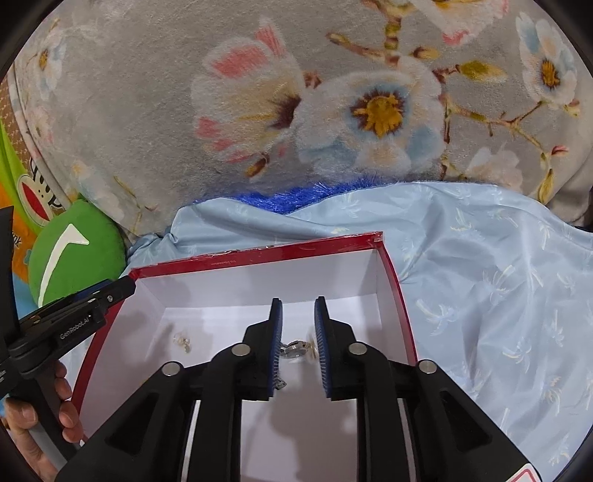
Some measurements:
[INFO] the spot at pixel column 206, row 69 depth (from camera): 20.4 cm
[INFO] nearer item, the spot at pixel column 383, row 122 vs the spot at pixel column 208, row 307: The spot at pixel column 383, row 122
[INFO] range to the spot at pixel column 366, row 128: 26.2 cm
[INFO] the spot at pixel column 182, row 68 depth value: 19.8 cm
